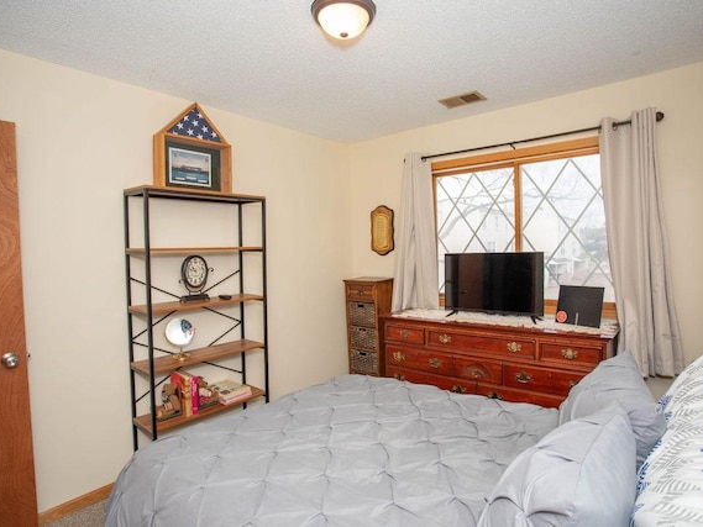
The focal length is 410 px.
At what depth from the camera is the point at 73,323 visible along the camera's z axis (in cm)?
242

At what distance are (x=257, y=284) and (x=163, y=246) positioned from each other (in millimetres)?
826

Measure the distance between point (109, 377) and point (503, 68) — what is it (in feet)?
10.1

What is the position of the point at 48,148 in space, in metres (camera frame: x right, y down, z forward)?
(-1.69, -0.64, 2.32)

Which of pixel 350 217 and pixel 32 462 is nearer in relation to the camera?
pixel 32 462

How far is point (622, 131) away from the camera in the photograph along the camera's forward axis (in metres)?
2.71

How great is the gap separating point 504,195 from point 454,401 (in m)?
2.00

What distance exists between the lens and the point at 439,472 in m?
1.42

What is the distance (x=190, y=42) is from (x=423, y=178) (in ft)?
7.11

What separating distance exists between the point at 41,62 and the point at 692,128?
385 cm

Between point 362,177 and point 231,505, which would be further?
point 362,177

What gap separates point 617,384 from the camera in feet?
4.70

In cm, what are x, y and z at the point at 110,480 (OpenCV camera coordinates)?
(-148, 134, 256)

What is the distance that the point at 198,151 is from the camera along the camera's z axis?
2786mm

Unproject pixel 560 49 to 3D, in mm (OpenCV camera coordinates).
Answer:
(1159, -1186, 2260)

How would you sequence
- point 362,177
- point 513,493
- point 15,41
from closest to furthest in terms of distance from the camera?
point 513,493 → point 15,41 → point 362,177

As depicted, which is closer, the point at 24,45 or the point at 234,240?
the point at 24,45

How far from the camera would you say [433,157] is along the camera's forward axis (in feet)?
11.9

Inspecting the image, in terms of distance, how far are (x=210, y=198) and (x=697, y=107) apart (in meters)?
3.20

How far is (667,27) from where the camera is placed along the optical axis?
2.06 metres

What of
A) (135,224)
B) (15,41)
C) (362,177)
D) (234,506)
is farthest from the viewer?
(362,177)

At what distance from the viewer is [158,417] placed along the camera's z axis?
2.55 m

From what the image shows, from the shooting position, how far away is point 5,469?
2.07 metres
